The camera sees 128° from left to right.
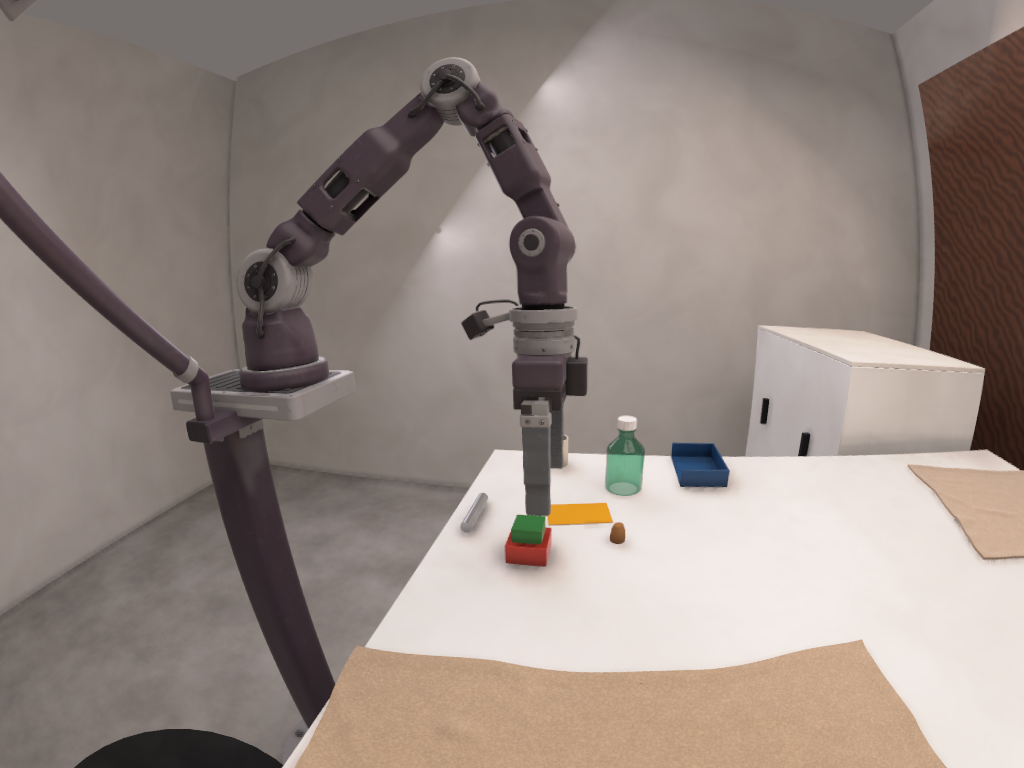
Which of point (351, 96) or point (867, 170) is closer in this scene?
point (867, 170)

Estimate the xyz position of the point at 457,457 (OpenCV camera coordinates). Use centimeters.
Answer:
(-28.9, 39.0, 240.3)

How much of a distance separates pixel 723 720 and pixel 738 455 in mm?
2035

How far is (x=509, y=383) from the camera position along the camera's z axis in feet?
7.379

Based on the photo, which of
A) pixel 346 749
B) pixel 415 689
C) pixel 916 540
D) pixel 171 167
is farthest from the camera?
pixel 171 167

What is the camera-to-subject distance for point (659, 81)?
5.760 ft

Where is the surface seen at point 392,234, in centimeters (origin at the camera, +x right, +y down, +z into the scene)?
(-60.6, -75.8, 219.1)

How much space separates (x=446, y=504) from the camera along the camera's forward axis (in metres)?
2.252

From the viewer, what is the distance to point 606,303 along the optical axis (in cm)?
206.5

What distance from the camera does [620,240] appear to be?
1.984m

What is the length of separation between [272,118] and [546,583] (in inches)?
112.74

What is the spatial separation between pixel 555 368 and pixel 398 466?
223.3 centimetres

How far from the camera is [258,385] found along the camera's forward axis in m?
0.515

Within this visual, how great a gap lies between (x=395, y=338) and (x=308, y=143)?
1249 millimetres

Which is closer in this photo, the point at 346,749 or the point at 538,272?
the point at 346,749

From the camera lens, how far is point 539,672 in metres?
0.382

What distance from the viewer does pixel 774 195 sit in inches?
69.88

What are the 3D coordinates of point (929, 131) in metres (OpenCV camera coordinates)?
(1.552, -0.939, 1.009)

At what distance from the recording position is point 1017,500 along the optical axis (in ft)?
1.586

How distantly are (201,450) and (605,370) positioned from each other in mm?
2360

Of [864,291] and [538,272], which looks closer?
[538,272]

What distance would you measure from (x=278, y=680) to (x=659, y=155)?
2.515 meters

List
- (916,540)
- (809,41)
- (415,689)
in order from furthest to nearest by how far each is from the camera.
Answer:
(809,41) → (916,540) → (415,689)
